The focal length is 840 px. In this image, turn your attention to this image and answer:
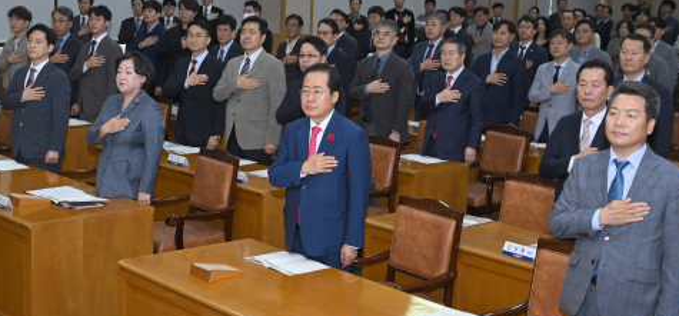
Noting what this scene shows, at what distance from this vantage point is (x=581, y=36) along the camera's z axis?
320 inches

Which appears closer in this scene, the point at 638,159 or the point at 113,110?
the point at 638,159

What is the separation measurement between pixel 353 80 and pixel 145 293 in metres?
3.83

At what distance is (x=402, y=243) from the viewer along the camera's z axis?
3.93 metres

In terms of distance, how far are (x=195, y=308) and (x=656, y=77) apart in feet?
18.3

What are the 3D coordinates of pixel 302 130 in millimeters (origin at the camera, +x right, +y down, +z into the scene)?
(-167, -122, 3751)

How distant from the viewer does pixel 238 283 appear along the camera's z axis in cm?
314

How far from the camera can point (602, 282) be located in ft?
9.10

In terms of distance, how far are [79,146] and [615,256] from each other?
5.33m

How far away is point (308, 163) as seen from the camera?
136 inches

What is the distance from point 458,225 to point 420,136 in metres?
2.93

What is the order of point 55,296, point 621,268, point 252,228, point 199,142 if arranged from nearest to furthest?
point 621,268
point 55,296
point 252,228
point 199,142

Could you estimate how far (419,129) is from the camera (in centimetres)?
661

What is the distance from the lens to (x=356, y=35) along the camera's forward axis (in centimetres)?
1190

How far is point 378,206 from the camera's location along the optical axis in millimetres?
5499

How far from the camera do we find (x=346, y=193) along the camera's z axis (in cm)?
371

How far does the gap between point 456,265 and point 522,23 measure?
16.9ft

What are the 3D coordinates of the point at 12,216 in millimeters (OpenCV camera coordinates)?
(-1584, 284, 4003)

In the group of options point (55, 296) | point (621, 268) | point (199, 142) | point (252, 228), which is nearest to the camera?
point (621, 268)

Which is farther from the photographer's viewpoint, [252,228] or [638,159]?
[252,228]

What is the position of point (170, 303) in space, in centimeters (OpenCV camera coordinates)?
(-64, 55, 314)

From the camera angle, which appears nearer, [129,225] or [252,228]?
[129,225]

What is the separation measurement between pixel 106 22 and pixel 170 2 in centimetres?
353
